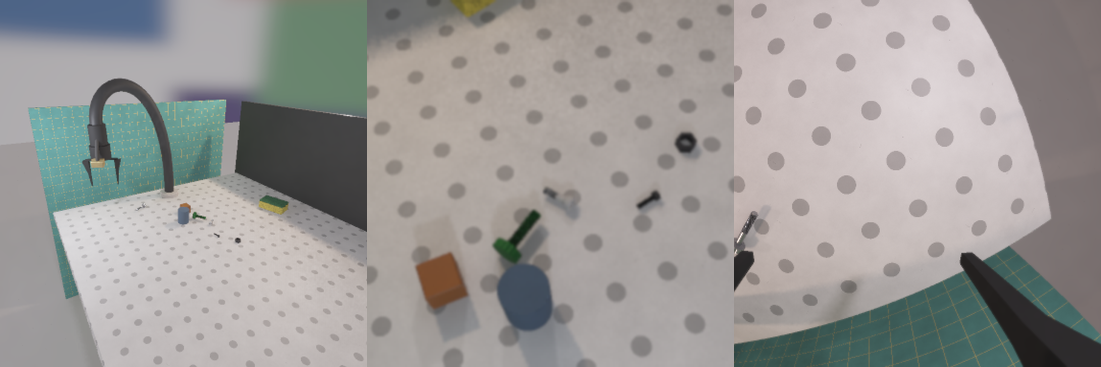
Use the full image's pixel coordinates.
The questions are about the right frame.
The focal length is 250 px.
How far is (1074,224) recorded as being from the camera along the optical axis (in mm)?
1091

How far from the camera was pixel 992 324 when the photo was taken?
0.35 metres

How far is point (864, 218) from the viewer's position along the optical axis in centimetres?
24.0

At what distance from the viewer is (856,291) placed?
0.26 metres

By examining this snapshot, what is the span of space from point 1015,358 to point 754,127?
43.4 centimetres

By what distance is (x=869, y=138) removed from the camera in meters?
0.23

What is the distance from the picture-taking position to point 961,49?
8.82 inches

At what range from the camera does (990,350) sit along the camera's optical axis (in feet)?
0.99

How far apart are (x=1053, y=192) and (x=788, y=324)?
3.636 ft

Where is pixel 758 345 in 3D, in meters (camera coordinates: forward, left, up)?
(0.441, 0.380, -0.428)

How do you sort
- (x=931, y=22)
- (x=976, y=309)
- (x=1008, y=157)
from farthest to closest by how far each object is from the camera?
1. (x=976, y=309)
2. (x=1008, y=157)
3. (x=931, y=22)

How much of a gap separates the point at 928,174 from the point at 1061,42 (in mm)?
1138

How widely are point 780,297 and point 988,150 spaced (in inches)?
11.51

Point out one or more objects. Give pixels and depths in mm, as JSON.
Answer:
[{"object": "bolt", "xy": [738, 243], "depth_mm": 206}]

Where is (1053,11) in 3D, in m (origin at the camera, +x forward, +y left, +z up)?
(0.857, -0.699, 0.780)

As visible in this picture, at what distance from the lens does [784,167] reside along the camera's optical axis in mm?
214

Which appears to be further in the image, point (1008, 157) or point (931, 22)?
point (1008, 157)
